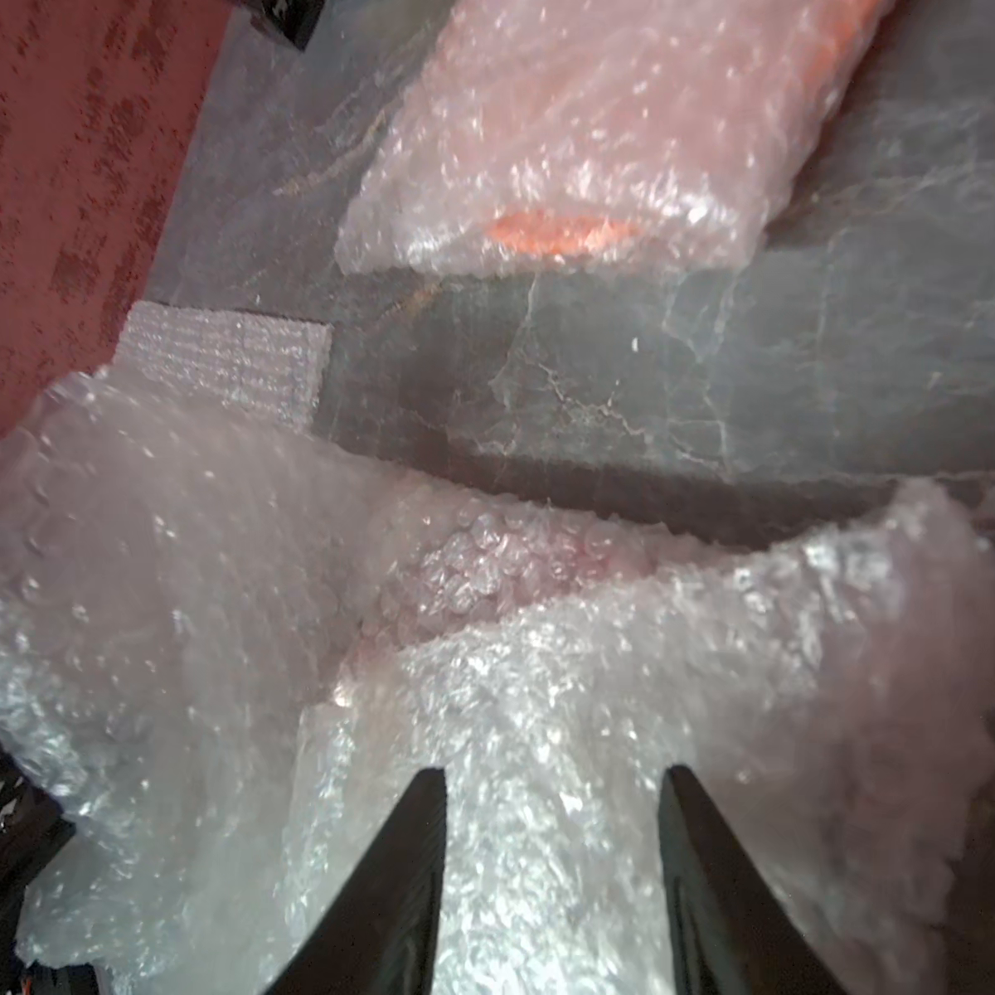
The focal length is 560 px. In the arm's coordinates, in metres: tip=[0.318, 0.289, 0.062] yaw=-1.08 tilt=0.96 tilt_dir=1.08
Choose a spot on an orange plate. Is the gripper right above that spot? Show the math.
Orange plate: pixel (563, 231)
Where the gripper would land: (605, 788)
Offset right in the image ≈ -0.011 m
Offset up in the image ≈ 0.126 m
Image right, in the arm's axes = (cos(yaw), sin(yaw)) = (cos(-1.08), sin(-1.08)) = (0.471, -0.882)
Image up, in the arm's axes = (-sin(yaw), cos(yaw)) = (0.882, 0.471)
Move = offset right × image right + offset up × image up = -0.011 × (0.471, -0.882) + 0.126 × (0.882, 0.471) = (0.106, 0.069) m
Target = tip + move = (0.318, 0.289) + (0.106, 0.069) = (0.424, 0.358) m
Length of the move = √(0.106² + 0.069²) = 0.126 m
Lined up (within 0.02 m)? 0.126 ≥ 0.02, so no
